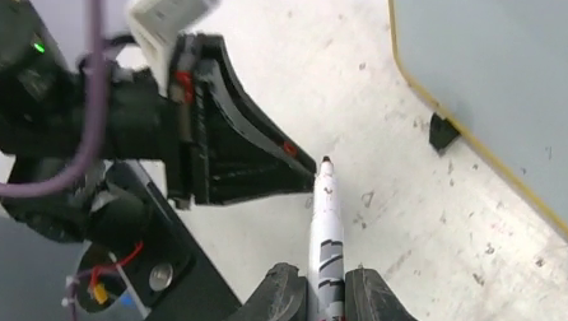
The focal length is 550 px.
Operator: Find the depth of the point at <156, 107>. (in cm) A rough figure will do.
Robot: That's 36 cm.
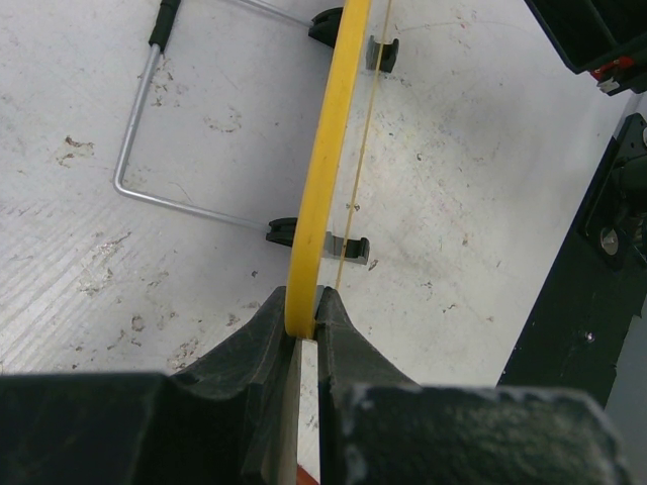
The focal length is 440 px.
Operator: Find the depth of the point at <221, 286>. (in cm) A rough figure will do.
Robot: That's 27 cm.
